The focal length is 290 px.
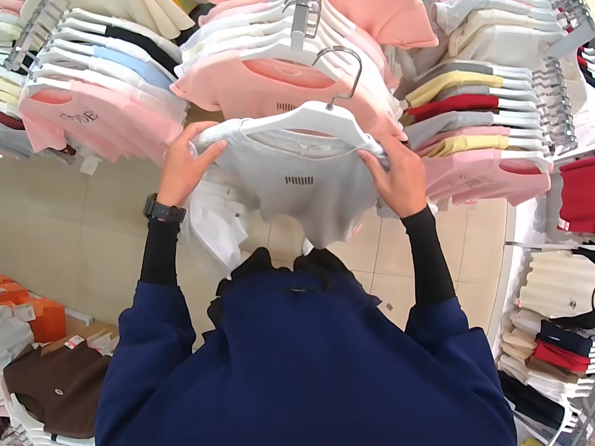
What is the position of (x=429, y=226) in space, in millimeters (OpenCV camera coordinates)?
(194, 6, 388)

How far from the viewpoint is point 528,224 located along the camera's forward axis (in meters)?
1.517

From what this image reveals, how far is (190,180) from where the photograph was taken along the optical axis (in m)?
0.381

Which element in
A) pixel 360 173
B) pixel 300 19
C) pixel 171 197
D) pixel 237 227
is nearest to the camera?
pixel 300 19

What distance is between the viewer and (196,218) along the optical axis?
0.442 metres

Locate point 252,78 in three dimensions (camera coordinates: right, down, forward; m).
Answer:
(-0.085, -0.284, 0.504)

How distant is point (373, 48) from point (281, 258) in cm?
122.6

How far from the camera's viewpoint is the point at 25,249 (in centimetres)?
134.8

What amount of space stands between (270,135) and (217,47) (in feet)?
0.765

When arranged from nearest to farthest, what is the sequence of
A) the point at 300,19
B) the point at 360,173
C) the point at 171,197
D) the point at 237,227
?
1. the point at 300,19
2. the point at 171,197
3. the point at 360,173
4. the point at 237,227

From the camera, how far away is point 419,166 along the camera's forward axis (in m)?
0.364

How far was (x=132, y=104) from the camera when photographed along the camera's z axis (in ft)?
1.633

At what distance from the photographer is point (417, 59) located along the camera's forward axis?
2.223 feet

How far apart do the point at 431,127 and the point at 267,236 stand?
109.7 cm

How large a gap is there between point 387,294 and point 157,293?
1445mm

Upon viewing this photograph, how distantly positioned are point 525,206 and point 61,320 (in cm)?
325.1

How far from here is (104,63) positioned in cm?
44.5

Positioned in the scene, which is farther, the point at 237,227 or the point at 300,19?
the point at 237,227

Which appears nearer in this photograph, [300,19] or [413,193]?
[300,19]

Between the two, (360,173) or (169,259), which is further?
(360,173)

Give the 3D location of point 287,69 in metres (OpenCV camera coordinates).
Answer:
(-0.016, -0.287, 0.481)

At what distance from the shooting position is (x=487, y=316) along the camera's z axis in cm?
162.9

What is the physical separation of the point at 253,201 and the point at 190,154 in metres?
0.382
